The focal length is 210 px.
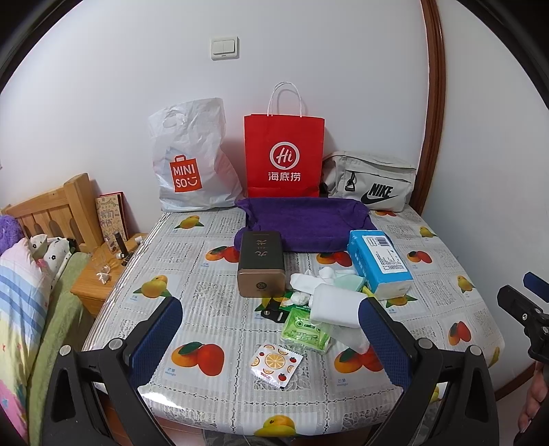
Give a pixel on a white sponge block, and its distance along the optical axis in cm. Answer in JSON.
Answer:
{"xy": [335, 305], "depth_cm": 26.9}

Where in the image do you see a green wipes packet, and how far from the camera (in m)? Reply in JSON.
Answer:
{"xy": [304, 329], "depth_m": 0.288}

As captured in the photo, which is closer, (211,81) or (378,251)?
(378,251)

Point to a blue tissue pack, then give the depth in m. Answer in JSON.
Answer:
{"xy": [379, 262], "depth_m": 0.360}

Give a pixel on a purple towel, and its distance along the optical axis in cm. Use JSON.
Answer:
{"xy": [305, 221], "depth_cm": 57.2}

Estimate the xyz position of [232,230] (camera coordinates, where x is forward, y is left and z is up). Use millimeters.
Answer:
(536, 98, 21)

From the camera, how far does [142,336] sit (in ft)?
0.224

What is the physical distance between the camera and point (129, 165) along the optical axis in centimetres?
66.1

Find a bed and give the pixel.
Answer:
(21, 285)

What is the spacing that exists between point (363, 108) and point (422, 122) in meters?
0.294

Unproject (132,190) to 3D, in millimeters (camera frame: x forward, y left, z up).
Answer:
(724, 574, 197)

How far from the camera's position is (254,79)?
53.5 centimetres

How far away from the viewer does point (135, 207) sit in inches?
30.21

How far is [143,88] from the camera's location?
0.499m

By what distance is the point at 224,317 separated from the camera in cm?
32.8

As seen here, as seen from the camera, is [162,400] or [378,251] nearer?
[162,400]

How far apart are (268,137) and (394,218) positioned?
482 millimetres

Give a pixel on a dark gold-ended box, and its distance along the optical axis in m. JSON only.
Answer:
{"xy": [261, 264], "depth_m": 0.350}

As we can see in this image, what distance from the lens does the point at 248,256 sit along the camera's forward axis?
1.206 ft

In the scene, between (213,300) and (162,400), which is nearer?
(162,400)

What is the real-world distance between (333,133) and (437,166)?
1.551 ft

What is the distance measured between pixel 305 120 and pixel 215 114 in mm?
244

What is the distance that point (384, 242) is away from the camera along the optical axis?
409 millimetres
